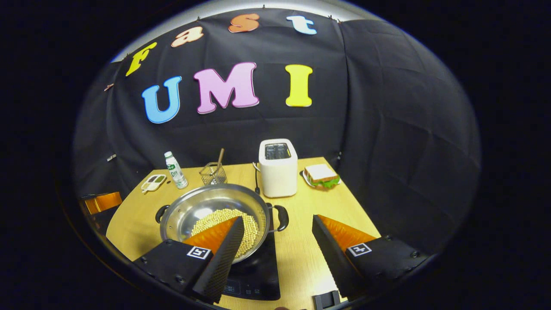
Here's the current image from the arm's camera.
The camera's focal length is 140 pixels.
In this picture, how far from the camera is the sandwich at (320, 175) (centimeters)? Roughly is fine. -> approx. 51 cm
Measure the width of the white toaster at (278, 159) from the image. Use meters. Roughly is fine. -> approx. 0.12 m
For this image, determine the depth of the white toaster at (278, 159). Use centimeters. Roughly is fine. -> approx. 44 cm
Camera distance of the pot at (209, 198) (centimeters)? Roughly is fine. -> approx. 38 cm
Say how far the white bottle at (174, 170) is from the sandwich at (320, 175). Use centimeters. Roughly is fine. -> approx. 64 cm
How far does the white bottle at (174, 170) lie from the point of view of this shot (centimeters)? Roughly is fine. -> approx. 52 cm
